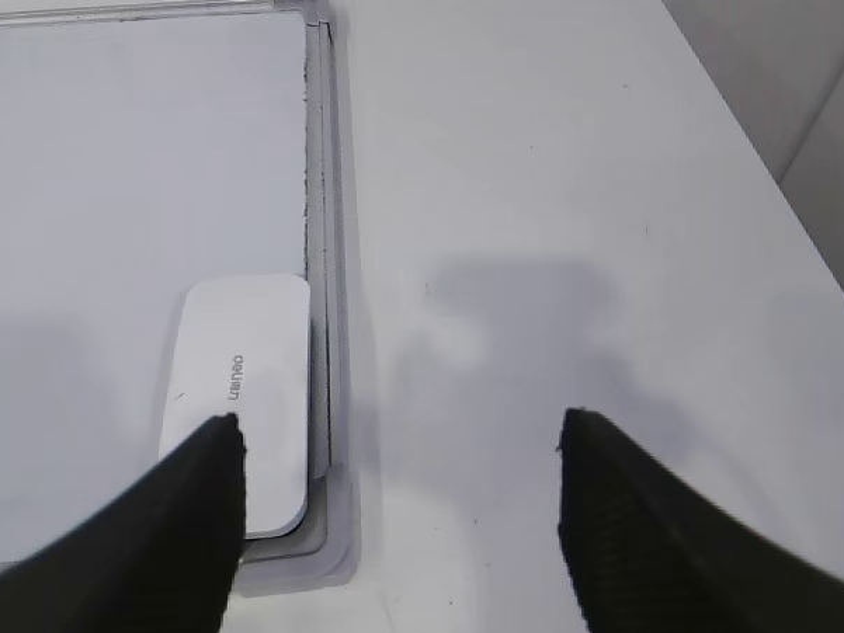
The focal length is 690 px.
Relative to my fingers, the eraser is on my left.
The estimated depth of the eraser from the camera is 11.7 inches.
